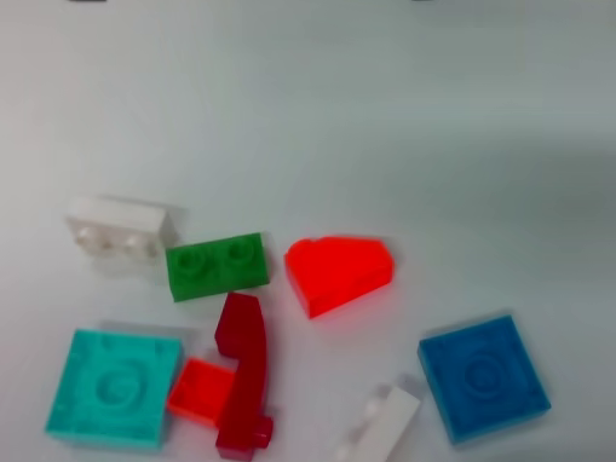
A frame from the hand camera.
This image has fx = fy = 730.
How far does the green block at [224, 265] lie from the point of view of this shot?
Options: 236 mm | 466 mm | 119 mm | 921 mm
236 mm
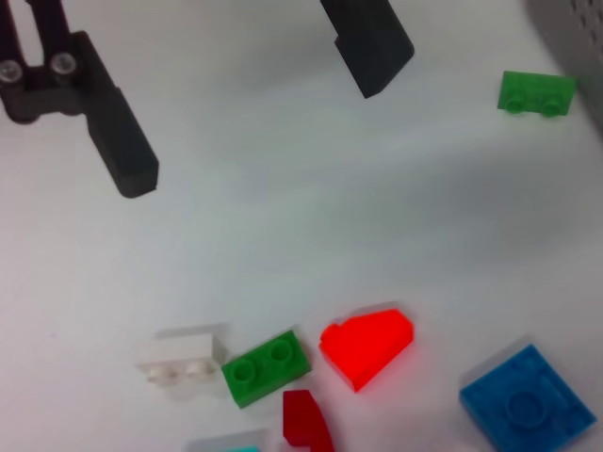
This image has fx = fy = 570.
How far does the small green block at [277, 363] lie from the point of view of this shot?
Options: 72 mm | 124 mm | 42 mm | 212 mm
212 mm
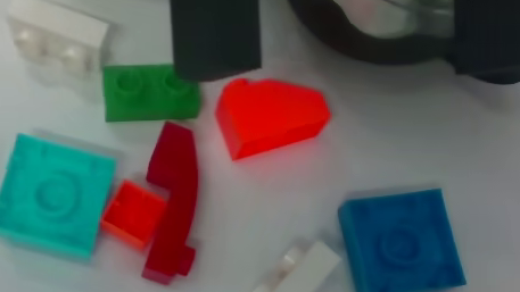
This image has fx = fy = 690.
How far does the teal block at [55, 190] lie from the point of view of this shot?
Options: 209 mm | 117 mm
209 mm
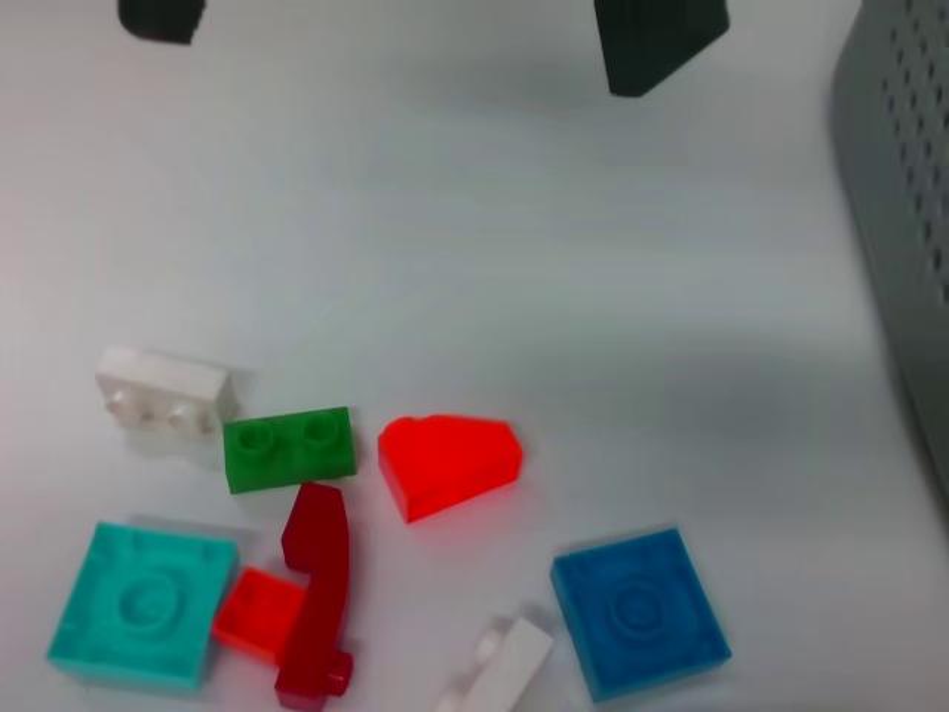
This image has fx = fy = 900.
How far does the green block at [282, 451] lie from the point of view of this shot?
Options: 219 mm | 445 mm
219 mm
